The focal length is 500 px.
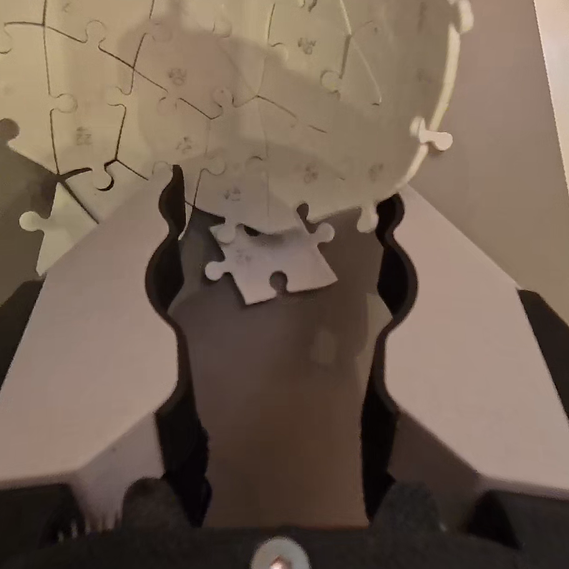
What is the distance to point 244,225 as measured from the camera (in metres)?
0.149

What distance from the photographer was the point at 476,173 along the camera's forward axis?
0.506 ft

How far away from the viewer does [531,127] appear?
15.4cm

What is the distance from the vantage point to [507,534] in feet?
0.205

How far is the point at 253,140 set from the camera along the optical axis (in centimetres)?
12.6

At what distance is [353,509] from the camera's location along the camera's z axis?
0.158 metres

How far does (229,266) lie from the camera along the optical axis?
6.00 inches

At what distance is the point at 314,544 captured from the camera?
5.6 centimetres

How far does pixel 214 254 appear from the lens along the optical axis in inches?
6.06
